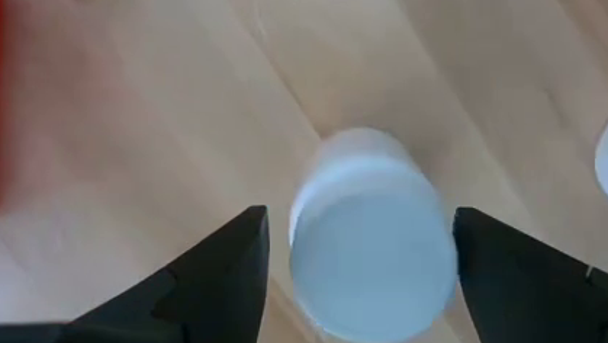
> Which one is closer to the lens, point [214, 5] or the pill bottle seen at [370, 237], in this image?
The pill bottle seen at [370, 237].
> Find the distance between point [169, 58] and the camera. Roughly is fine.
About 17 cm.
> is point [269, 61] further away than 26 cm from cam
No.
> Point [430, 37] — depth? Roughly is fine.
About 16 cm.
